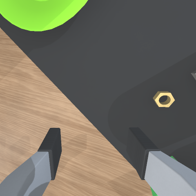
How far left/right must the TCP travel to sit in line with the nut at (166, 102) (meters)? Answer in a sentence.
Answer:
Seen from the wrist camera, the nut at (166, 102) is offset from the fingertips by 0.083 m to the right.
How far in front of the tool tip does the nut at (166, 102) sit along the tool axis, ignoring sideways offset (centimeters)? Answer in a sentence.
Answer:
The approach depth from the fingertips to the nut at (166, 102) is about 2.8 cm.
